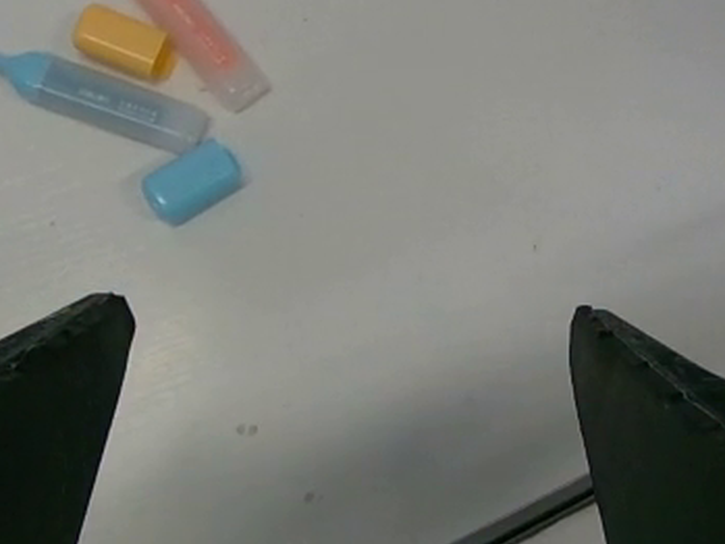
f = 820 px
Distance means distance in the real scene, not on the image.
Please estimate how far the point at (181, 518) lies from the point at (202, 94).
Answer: 19.2 cm
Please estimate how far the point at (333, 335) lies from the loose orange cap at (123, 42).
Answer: 16.4 cm
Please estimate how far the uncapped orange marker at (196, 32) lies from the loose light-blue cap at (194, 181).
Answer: 7.4 cm
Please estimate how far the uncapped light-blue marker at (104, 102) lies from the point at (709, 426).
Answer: 32.9 cm
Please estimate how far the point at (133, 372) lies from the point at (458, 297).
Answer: 15.2 cm
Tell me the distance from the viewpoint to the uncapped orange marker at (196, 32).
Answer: The depth is 37.7 cm.
